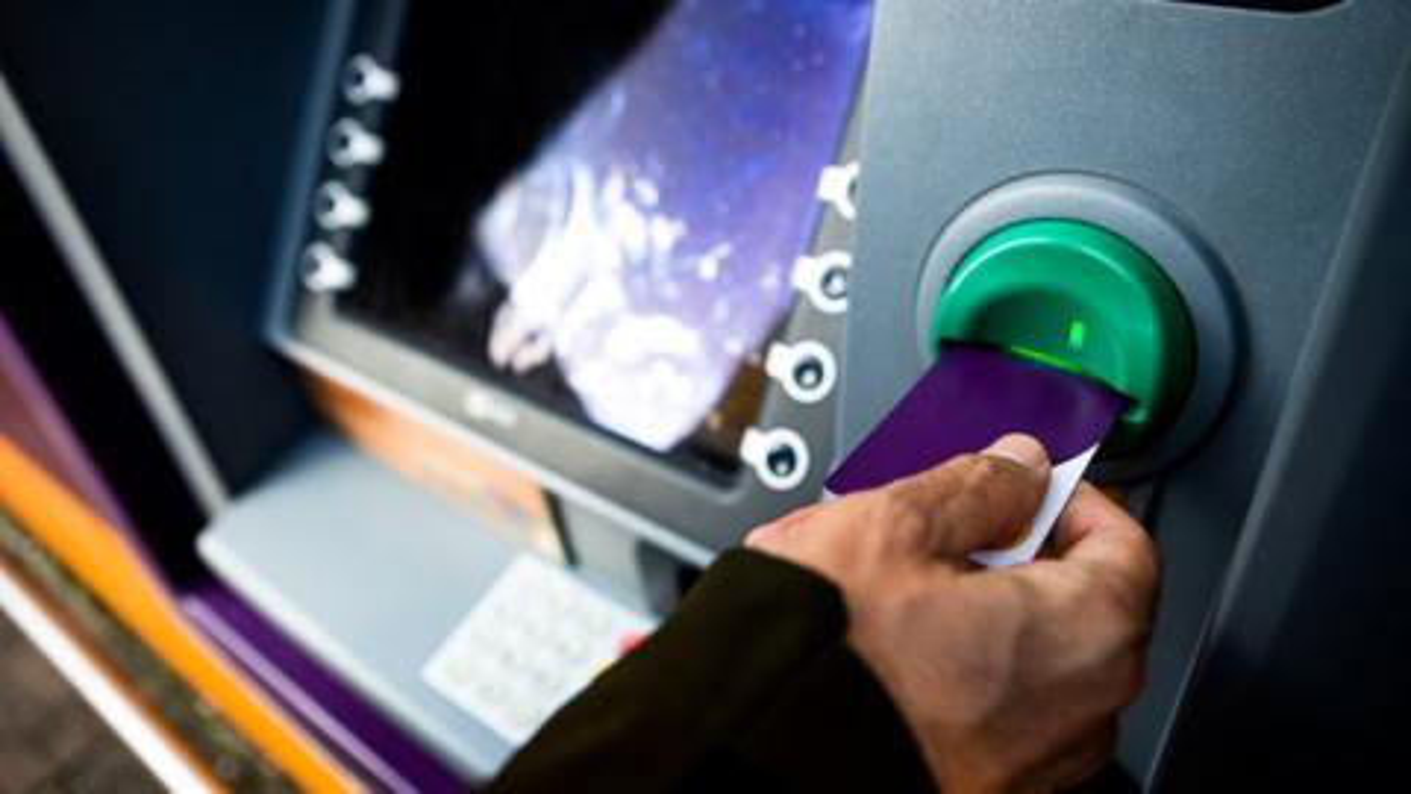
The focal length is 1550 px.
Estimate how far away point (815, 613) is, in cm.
35.8
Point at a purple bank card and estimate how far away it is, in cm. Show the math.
Position in the image: (983, 419)
Endpoints: (830, 474), (1121, 410)
Apparent size = √((1121 - 830)² + (474 - 410)²) = 298 px
Actual size ≈ 7.9 cm
Depth = focal length · actual size / apparent size = 1550 · 7.9 / 298 = 41.1 cm
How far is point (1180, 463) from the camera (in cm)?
42.2
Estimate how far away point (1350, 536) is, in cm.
35.4
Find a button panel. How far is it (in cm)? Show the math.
Position in the image: (530, 648)
Endpoints: (445, 695), (612, 601)
Apparent size = √((612 - 445)² + (695 - 601)²) = 192 px
Actual size ≈ 8.1 cm
Depth = focal length · actual size / apparent size = 1550 · 8.1 / 192 = 65.4 cm
